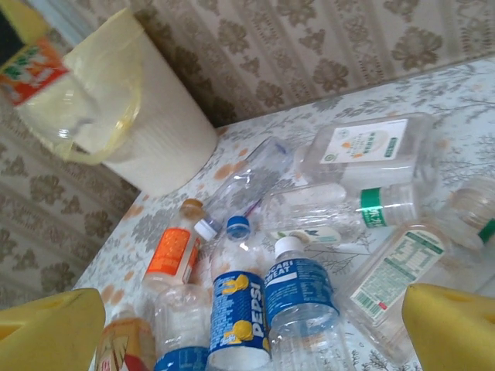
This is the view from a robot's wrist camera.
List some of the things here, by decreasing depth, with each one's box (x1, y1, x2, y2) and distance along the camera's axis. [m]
white trash bin: [30, 9, 217, 196]; 0.548 m
clear plastic bottle: [195, 137, 293, 240]; 0.471 m
yellow plastic bag: [18, 17, 143, 165]; 0.450 m
clear plastic bottle: [142, 199, 204, 293]; 0.397 m
clear plastic bottle: [95, 302, 156, 371]; 0.338 m
clear plastic bottle: [154, 284, 211, 371]; 0.323 m
clear plastic bottle: [295, 113, 438, 195]; 0.314 m
clear plastic bottle: [259, 183, 421, 244]; 0.303 m
clear plastic bottle: [265, 237, 350, 371]; 0.275 m
clear plastic bottle: [207, 216, 270, 371]; 0.261 m
clear plastic bottle: [336, 179, 495, 365]; 0.212 m

